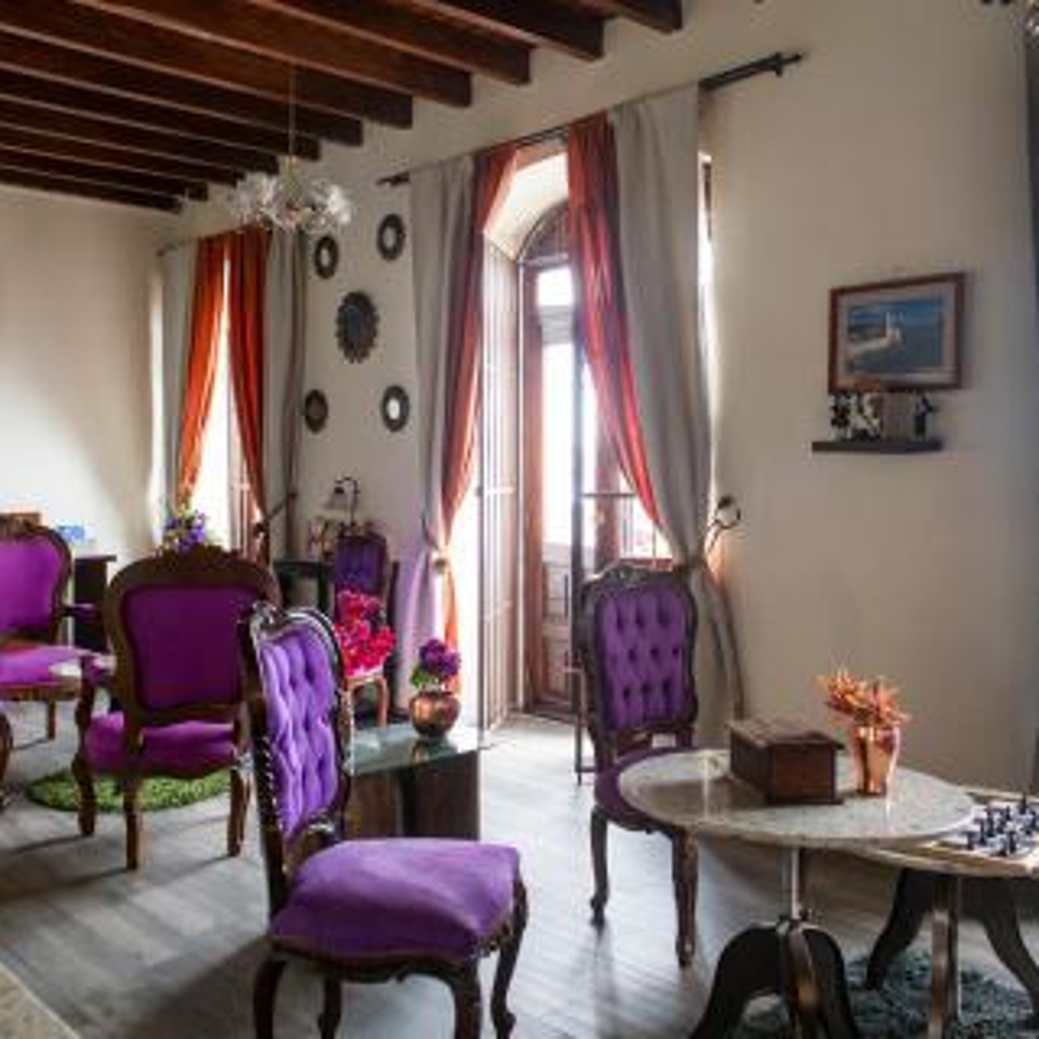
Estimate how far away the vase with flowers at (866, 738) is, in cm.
245.7
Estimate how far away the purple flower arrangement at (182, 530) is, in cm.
616.0
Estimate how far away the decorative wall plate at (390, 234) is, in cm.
600.0
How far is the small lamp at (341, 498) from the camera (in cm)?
640.2
